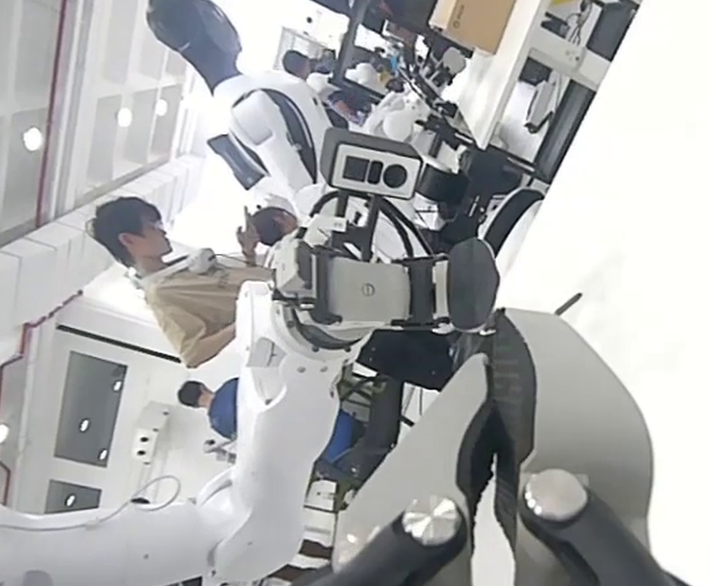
Prompt: Please tell me the depth of point x=25, y=418 as seen from the camera. [metres] Leave out the unit.
Response: 5.846

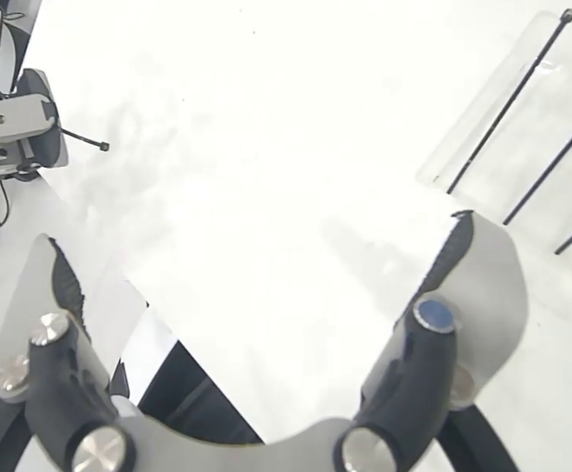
Prompt: Please tell me the depth of point x=384, y=185 as seen from the camera. [metres] Leave out the unit.
Response: 0.235

